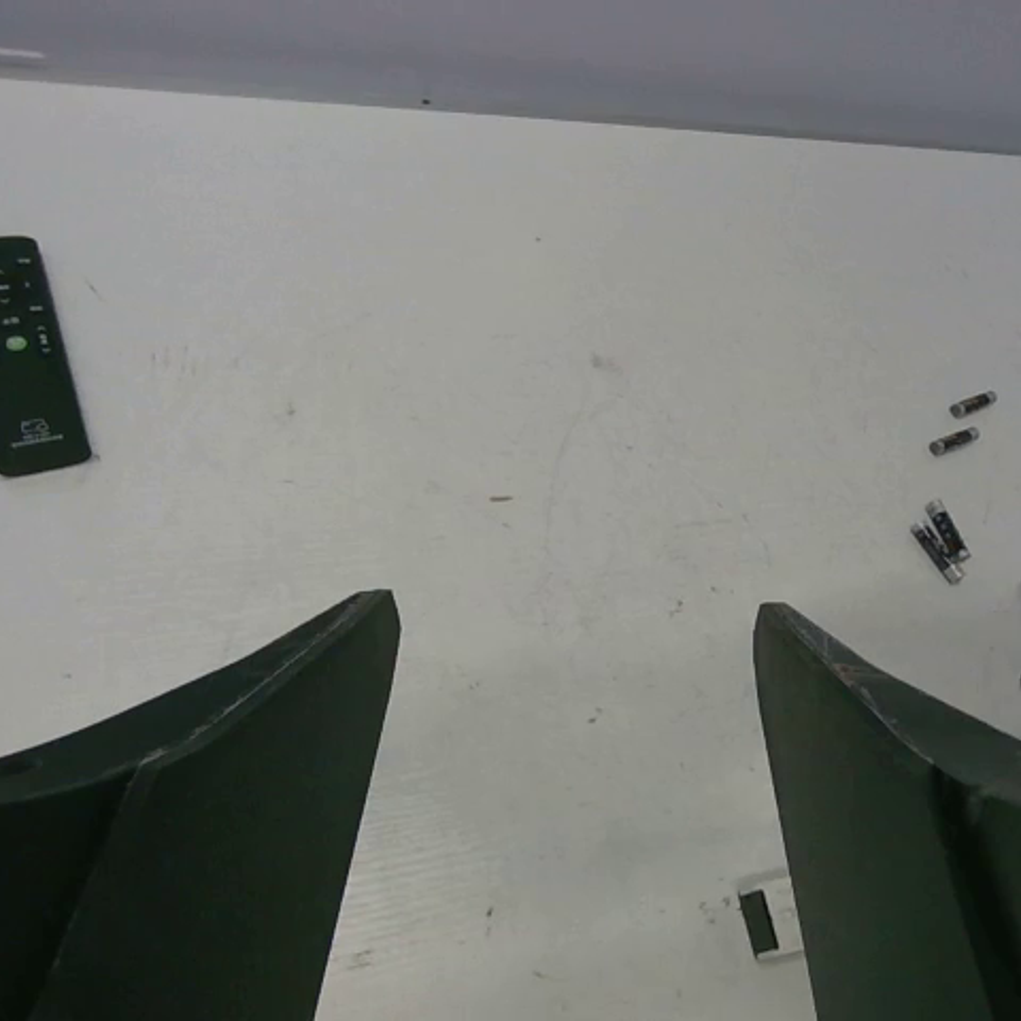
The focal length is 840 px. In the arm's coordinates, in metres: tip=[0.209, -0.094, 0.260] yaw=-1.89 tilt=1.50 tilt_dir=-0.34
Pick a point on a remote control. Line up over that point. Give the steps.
Remote control: at (30, 398)
Where the gripper would land: (428, 888)
Gap right in the image ~ -0.225 m
Gap up in the image ~ 0.207 m
Image right, in the arm's axes = (cos(yaw), sin(yaw)) = (cos(-1.89), sin(-1.89)) = (-0.314, -0.949)
Image up, in the arm's axes = (-sin(yaw), cos(yaw)) = (0.949, -0.314)
Move = gap right * image right + gap up * image up = -0.225 * (-0.314, -0.949) + 0.207 * (0.949, -0.314) = (0.267, 0.149) m
New position = tip + move = (0.209, -0.094) + (0.267, 0.149) = (0.476, 0.055) m
Length of the move = sqrt(0.267**2 + 0.149**2) = 0.306 m
Already lined up (within 0.02 m)? 0.306 >= 0.02, so no
